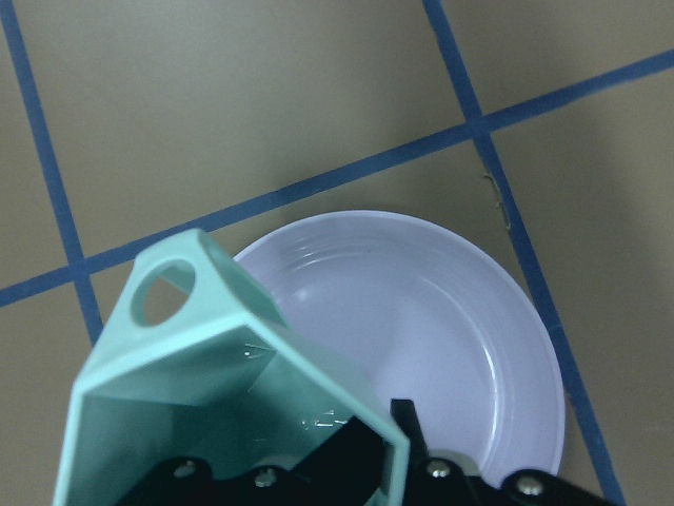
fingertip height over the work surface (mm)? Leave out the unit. 109
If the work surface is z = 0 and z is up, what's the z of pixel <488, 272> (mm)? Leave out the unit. 21
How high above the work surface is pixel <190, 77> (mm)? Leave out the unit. 0
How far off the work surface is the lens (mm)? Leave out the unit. 273
